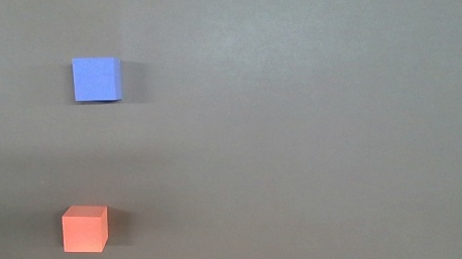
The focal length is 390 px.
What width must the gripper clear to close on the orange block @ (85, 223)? 0.070 meters.
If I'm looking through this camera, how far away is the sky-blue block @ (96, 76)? 0.562 meters.
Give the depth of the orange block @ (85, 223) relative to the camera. 0.623 meters.
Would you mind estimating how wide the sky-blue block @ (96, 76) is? 0.066 meters.
